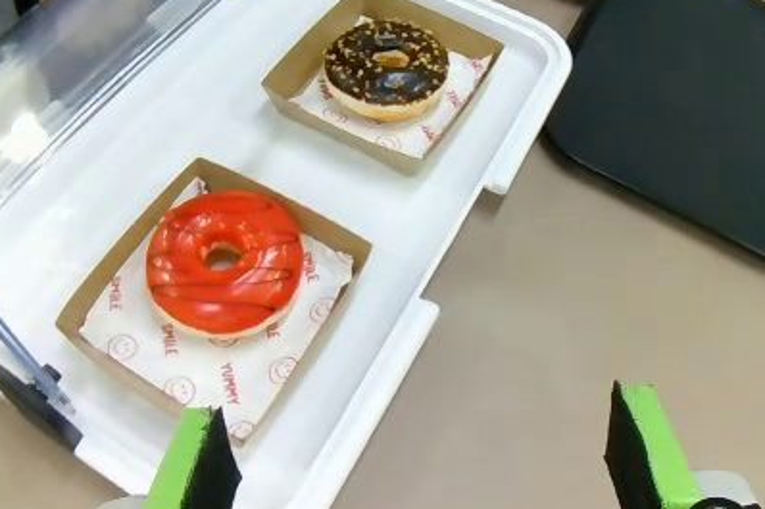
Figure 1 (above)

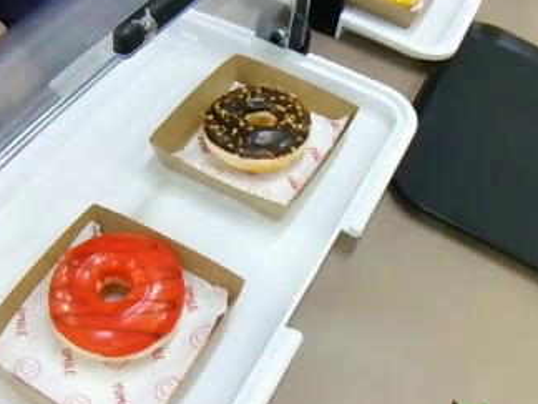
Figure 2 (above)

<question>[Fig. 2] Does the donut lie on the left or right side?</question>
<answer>Left.</answer>
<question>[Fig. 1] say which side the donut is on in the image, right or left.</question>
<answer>Left.</answer>
